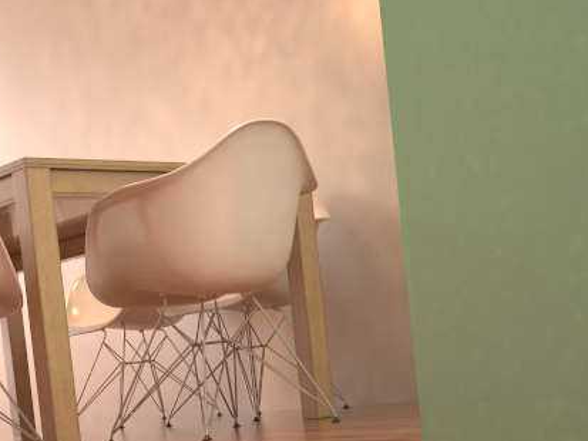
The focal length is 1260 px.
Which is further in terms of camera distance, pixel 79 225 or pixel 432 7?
pixel 79 225

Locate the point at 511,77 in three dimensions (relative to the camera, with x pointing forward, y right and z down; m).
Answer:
(1.07, 0.18, -0.12)

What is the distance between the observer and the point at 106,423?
6.05m

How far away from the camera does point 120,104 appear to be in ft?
20.5

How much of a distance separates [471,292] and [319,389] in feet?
8.70

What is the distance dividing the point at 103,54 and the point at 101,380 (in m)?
1.61

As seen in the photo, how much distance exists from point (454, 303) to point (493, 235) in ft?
0.24

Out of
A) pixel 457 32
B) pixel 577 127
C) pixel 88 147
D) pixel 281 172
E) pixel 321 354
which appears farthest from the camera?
pixel 88 147

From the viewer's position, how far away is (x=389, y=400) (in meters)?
4.84

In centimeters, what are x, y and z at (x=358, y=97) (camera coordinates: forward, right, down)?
(498, 25, -46)

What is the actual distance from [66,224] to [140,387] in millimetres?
1672

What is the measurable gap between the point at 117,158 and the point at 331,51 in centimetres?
158

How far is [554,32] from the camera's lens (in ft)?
3.41

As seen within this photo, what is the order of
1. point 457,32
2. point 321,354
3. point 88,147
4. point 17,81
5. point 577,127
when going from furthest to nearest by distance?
point 17,81 > point 88,147 > point 321,354 > point 457,32 > point 577,127

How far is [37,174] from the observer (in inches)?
137

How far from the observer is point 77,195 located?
358 centimetres

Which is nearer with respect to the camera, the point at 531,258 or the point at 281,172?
the point at 531,258

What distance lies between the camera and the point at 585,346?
101 centimetres

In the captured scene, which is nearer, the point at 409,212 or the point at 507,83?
the point at 507,83

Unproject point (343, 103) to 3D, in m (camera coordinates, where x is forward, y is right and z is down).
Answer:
(5.05, 0.20, -0.45)

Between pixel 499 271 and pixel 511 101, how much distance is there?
14 centimetres

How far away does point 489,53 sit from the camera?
109cm

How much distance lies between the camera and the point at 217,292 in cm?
363
